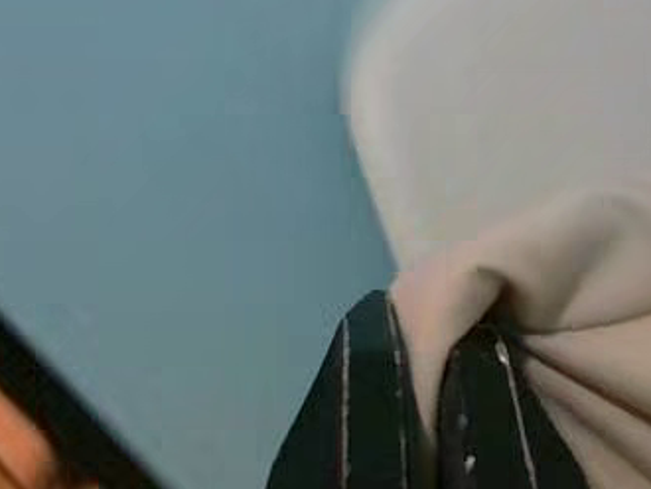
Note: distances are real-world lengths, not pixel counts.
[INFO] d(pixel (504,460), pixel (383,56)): 23.4 cm
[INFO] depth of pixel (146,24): 30.6 cm
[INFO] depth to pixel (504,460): 7.6 cm
